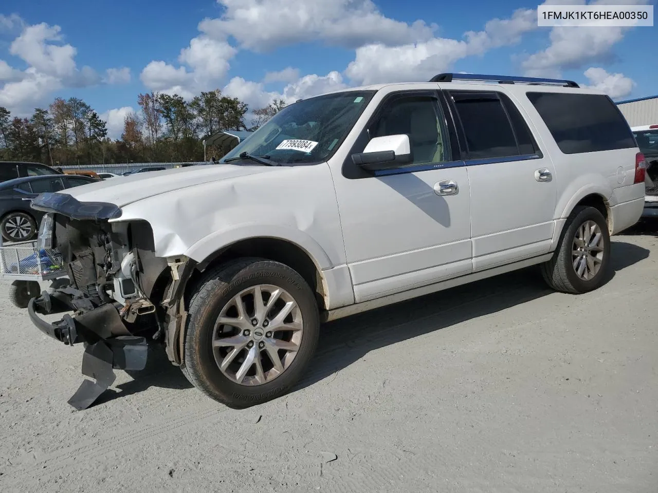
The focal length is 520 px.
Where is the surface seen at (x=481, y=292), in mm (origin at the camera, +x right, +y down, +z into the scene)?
(1572, 480, 5414)

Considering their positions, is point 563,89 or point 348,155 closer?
point 348,155

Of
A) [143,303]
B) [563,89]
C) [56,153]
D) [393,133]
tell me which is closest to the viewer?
[143,303]

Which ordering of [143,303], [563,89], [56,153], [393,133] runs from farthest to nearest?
[56,153], [563,89], [393,133], [143,303]

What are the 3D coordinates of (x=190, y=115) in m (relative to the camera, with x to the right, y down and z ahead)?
(-15.26, -14.47, 57.81)

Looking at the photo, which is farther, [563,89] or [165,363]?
[563,89]

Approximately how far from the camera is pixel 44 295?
3.58 m

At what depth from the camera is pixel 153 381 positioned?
3.69m

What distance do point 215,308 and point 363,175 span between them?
4.33 ft

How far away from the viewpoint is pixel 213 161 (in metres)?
4.89

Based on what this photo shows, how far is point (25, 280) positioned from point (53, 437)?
6.25ft

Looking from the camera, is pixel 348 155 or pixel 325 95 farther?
pixel 325 95

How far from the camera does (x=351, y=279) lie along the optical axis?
354 cm

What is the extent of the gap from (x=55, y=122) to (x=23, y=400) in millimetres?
63210

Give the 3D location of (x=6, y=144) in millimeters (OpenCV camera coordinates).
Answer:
(-33651, -10699, 54750)

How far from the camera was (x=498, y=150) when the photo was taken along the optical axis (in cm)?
436

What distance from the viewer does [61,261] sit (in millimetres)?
3844

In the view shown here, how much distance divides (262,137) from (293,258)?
4.35 ft

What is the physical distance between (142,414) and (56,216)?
4.86ft

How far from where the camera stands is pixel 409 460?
2.65m

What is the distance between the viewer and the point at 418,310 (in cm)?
489

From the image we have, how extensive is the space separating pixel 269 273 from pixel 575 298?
11.1 ft

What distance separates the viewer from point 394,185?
3.65 meters
